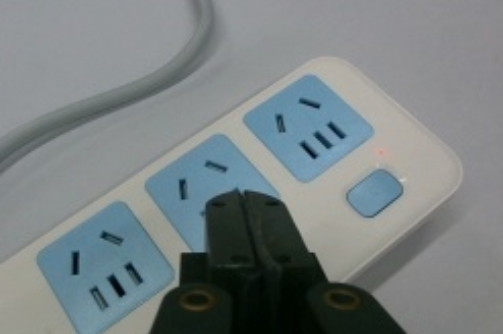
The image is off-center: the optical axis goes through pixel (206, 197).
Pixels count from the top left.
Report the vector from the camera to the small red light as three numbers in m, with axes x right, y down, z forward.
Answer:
(0.060, -0.015, 0.150)
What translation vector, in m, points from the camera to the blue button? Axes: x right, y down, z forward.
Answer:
(0.055, -0.002, 0.144)
